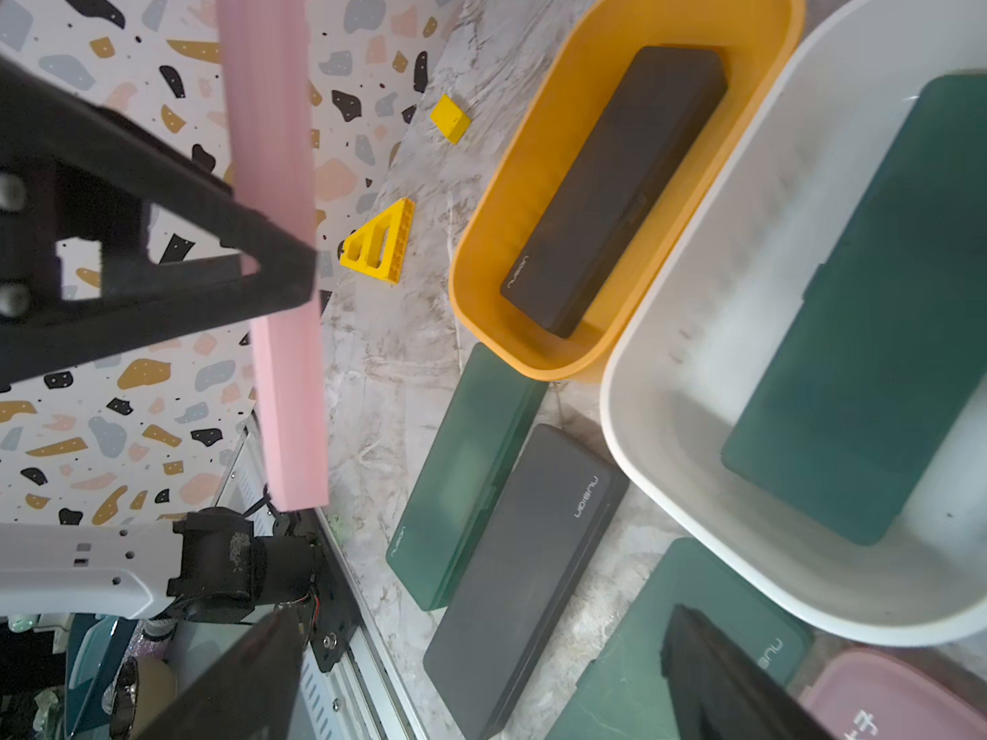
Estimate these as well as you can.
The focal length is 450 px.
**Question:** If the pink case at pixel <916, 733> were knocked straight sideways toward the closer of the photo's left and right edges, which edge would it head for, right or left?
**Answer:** Right

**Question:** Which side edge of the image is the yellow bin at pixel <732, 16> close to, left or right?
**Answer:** Right

